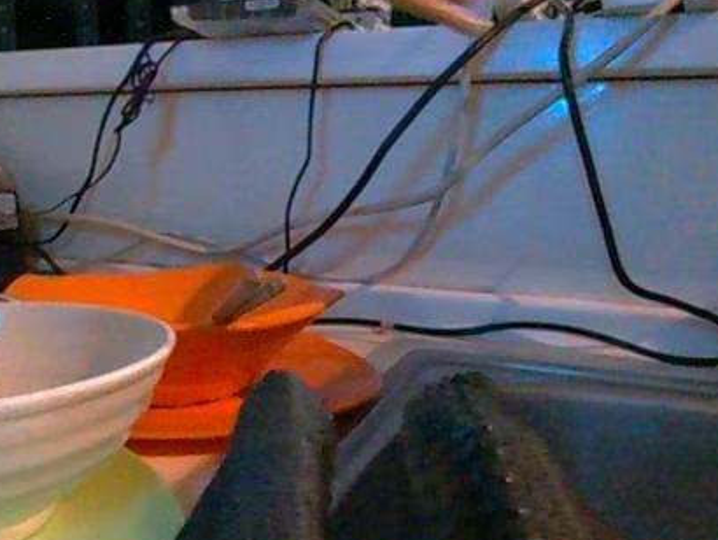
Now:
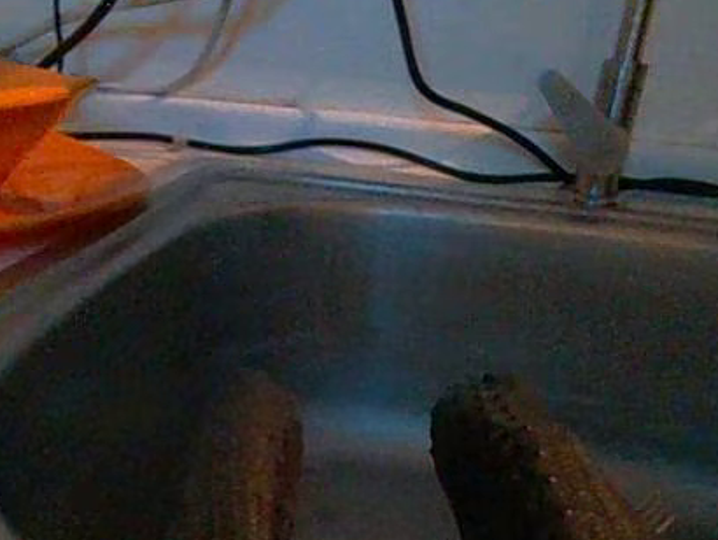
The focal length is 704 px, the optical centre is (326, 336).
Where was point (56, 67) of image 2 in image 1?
[283, 265]
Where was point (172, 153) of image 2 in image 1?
[380, 335]
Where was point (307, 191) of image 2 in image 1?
[514, 377]
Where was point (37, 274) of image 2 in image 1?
hidden
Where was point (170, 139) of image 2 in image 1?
[378, 323]
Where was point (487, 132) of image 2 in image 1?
[688, 316]
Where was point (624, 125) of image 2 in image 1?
out of view
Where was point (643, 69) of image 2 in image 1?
out of view
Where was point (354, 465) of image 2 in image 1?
out of view
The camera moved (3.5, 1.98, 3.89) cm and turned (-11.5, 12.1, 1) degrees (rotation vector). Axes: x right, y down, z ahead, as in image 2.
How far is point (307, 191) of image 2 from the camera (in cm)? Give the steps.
In image 1: (514, 377)
Lens distortion: small
Without the rotation = (514, 377) rotated by (11.5, -12.1, -1) degrees = (361, 233)
Shift in x = 361 - 307 = 54 px
Pixels from centre = 361 - 326 = 35 px
Depth = (focal length * move right - pixels from centre * move ahead) / shift = (704 * 3.5 - 35 * 3.89) / 54 = (2464 - 136.15) / 54 = 2327.85 / 54 = 43.1 cm
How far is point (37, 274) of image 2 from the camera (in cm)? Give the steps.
In image 1: hidden, so can't triangulate
Depth by eye: about 27.0 cm
